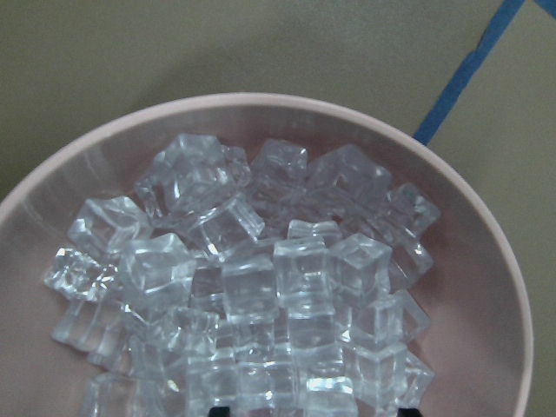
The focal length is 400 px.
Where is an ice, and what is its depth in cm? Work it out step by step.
Location: (102, 228)
Opposite edges: (76, 248), (135, 205)
Size in pixels = √((135 − 76)² + (248 − 205)²) = 73 px
Real size ≈ 2.9 cm
Distance = focal length × real size ÷ size in pixels = 400 × 2.9 ÷ 73 = 15.9 cm
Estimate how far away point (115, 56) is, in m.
0.204
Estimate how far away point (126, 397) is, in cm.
18.9
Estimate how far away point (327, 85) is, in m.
0.215
